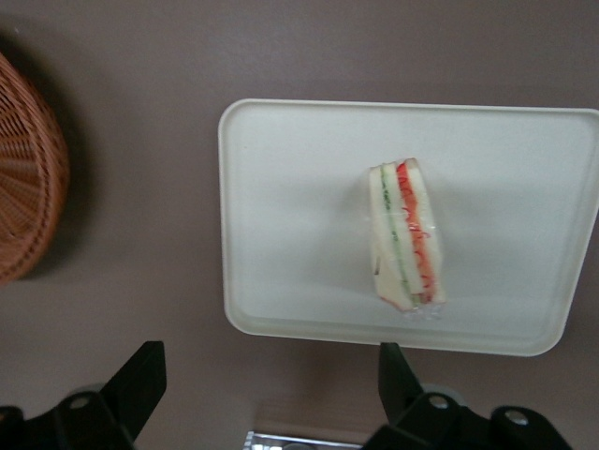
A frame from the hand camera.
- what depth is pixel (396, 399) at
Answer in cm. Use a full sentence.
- Pixel (396, 399) sits 11.9 cm from the camera.
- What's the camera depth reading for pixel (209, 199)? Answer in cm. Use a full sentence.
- The distance from the camera to pixel (209, 199) comes out to 40.0 cm.
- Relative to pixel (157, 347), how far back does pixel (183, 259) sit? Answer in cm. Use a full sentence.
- The difference in camera distance, pixel (183, 259) minus pixel (157, 347), is 27.9 cm.
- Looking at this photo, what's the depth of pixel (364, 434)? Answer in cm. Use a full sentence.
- The z-distance from the camera to pixel (364, 434) is 47.3 cm.
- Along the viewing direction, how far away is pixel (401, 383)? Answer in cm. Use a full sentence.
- Pixel (401, 383) sits 11.4 cm from the camera.
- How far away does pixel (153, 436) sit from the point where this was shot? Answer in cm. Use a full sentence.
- The depth of pixel (153, 436) is 51.5 cm.
